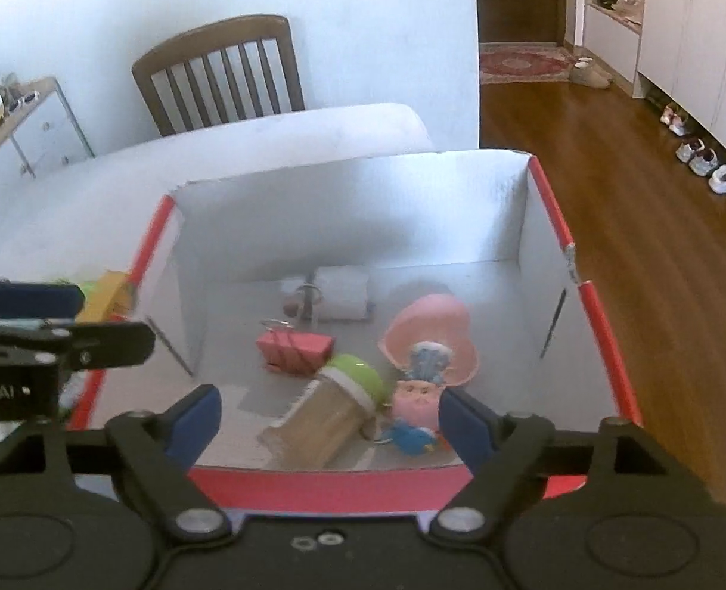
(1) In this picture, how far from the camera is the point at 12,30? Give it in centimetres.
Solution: 85.4 centimetres
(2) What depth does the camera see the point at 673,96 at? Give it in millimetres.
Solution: 1619 millimetres
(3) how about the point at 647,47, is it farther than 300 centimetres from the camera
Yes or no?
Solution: No
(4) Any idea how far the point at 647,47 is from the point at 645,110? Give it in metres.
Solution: 0.356 metres
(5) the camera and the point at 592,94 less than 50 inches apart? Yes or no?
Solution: No
